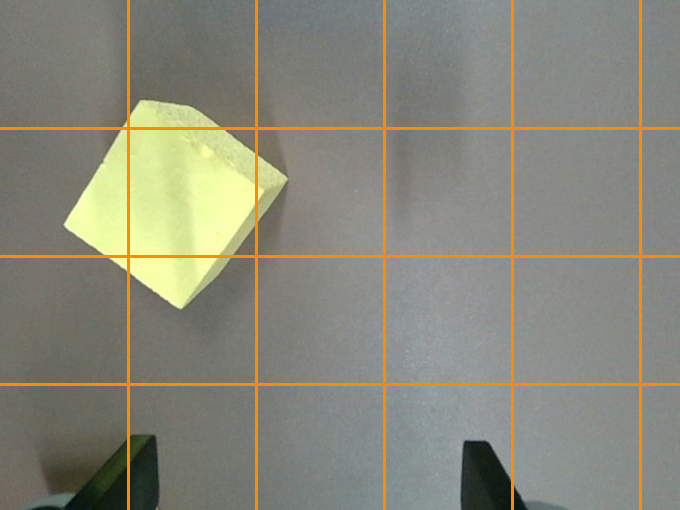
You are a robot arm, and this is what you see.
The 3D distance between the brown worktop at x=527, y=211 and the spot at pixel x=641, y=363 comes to 106 mm.
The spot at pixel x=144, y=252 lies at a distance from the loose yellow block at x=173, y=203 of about 25 mm.
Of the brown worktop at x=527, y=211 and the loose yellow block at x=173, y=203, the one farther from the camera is the brown worktop.
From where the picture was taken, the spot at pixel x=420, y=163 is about 255 mm away.
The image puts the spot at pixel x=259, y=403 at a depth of 291 mm.
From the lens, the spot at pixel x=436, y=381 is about 281 mm away.
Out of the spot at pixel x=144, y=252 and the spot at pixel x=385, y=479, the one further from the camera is the spot at pixel x=385, y=479.
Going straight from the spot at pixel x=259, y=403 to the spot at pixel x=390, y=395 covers 74 mm.
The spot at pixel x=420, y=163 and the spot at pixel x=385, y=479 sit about 182 mm from each other.
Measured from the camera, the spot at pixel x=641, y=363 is 271 mm away.
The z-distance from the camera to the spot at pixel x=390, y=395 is 285 mm.
